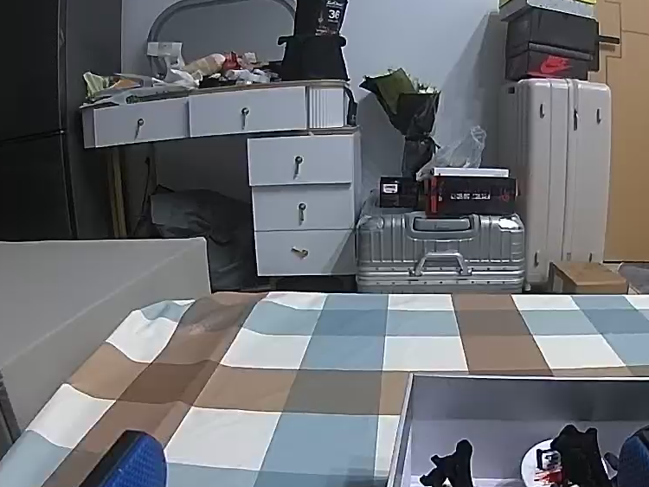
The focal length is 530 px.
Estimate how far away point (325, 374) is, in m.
0.389
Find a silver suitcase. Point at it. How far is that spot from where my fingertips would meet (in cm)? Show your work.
Where the fingertips would meet: pixel (390, 425), depth ≈ 13.1 cm
Silver suitcase: pixel (407, 252), depth ≈ 147.3 cm
Ahead = object depth - fingertip depth = 147.3 - 13.1 = 134.2 cm
Right of the fingertips ≈ 4.4 cm
Down from the fingertips ≈ -13.0 cm
Distance = √(ahead² + right² + down²) = √(134.2² + 4.4² + (-13.0)²) = 134.9 cm
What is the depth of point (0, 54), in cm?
146.6
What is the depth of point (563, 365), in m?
0.397
